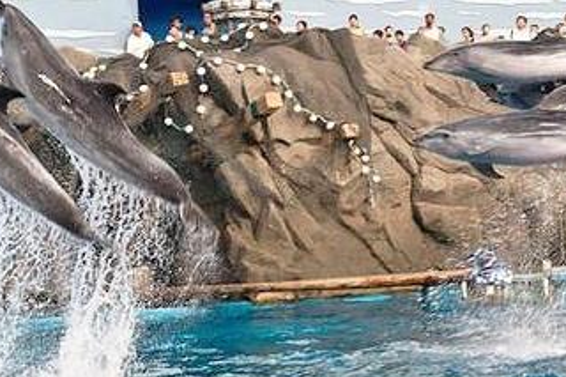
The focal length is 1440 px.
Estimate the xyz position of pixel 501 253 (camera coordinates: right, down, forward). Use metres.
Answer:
(2.44, 0.73, 16.02)

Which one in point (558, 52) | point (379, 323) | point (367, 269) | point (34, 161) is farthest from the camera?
point (367, 269)

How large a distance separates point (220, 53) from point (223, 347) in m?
6.04

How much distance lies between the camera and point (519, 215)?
1637cm

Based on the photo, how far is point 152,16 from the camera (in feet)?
71.0

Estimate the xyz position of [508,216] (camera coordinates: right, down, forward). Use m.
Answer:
(2.58, 0.32, 16.33)

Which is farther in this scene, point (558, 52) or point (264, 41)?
point (264, 41)

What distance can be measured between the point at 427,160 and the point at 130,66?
12.0ft

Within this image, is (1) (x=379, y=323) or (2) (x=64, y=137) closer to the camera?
(2) (x=64, y=137)

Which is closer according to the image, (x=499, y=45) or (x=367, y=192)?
(x=499, y=45)

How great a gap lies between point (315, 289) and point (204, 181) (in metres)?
2.06

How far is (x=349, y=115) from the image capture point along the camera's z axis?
54.2 feet

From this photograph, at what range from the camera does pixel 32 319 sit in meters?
14.4

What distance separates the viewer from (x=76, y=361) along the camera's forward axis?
982 centimetres

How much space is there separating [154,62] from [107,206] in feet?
7.18

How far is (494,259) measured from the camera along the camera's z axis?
14.2 m

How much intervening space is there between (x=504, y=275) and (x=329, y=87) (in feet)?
12.8

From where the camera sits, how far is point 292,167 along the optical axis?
15940mm

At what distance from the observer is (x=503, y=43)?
8687mm

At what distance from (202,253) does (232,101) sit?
1723mm

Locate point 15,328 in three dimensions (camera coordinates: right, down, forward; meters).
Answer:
(-2.44, 1.27, 13.25)

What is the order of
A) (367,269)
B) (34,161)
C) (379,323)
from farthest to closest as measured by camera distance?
(367,269)
(379,323)
(34,161)

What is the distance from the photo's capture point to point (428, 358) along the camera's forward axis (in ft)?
32.6
